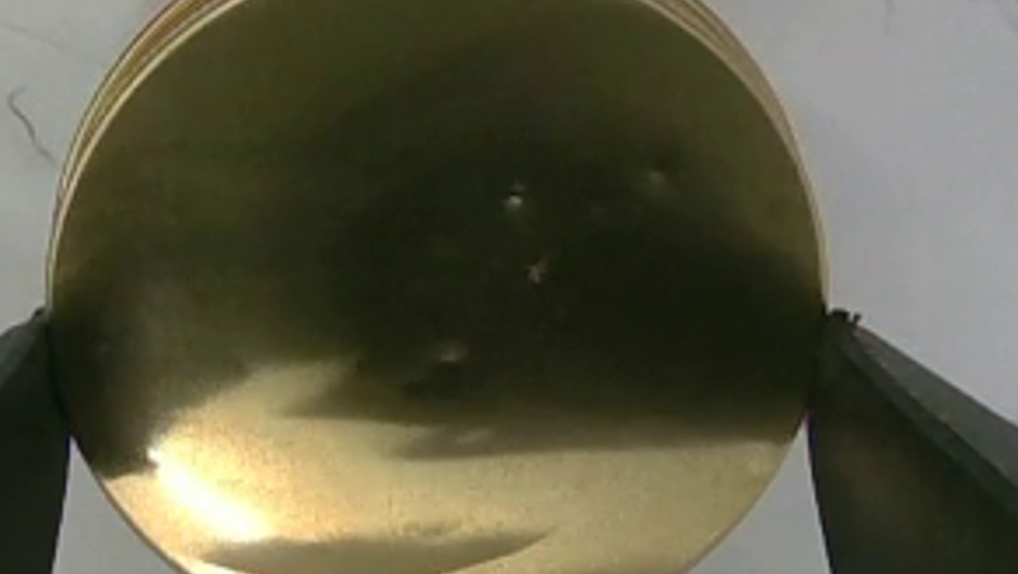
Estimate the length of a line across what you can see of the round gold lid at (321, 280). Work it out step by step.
Real size: about 7.9 cm
Edges: (50, 280), (820, 280)
Size in the image = 820 - 50 = 770 px
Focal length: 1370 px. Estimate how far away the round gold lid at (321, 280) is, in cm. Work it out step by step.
Depth = focal length * real size / size in the image = 1370 * 7.9 / 770 = 14.1 cm
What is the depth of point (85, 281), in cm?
13.7
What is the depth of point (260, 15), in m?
0.128
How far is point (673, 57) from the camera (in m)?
0.134
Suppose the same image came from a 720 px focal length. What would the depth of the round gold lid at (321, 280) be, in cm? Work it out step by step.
Depth = focal length * real size / size in the image = 720 * 7.9 / 770 = 7.4 cm
